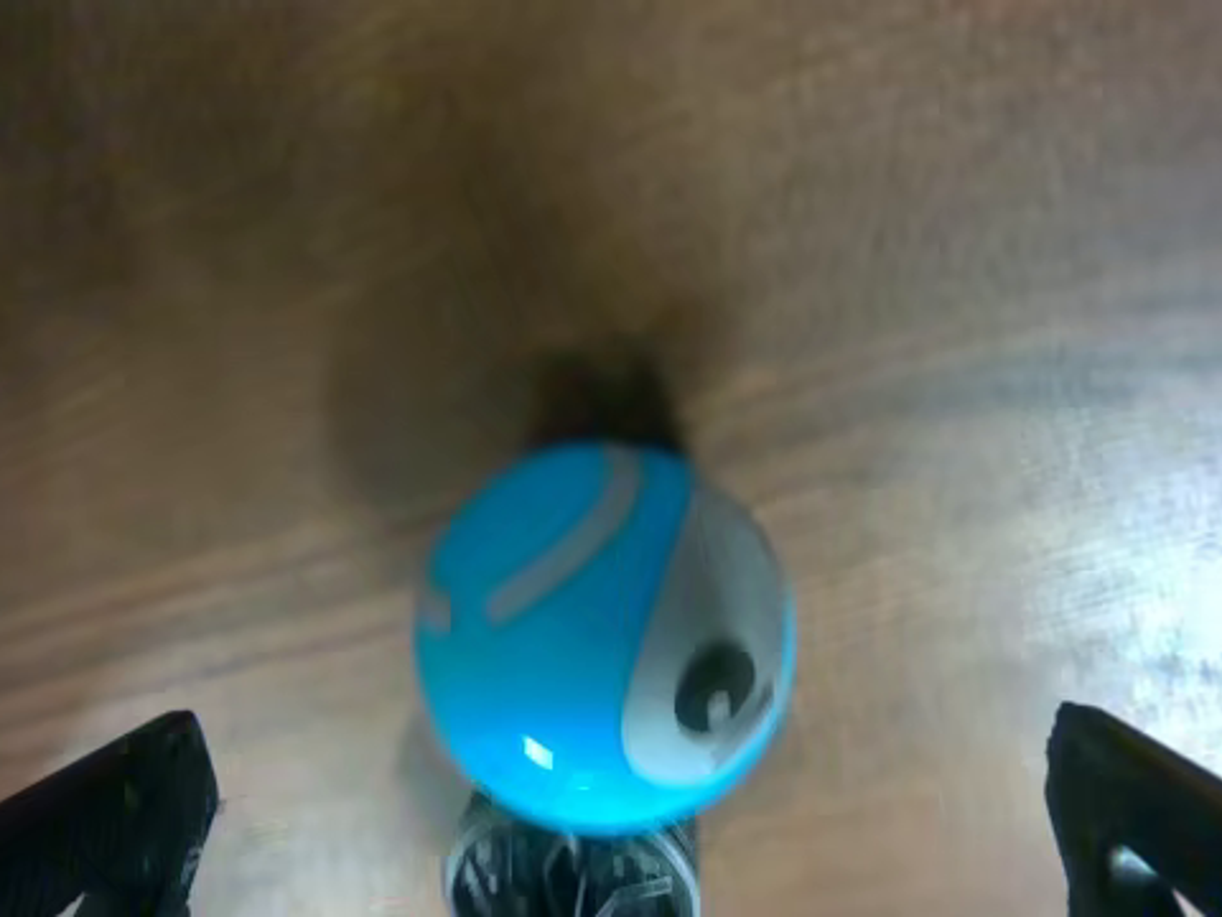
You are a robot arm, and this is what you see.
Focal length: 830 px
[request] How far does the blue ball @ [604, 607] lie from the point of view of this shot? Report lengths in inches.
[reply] It's 4.2 inches away.
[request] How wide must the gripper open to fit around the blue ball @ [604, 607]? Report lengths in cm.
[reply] roughly 5.5 centimetres
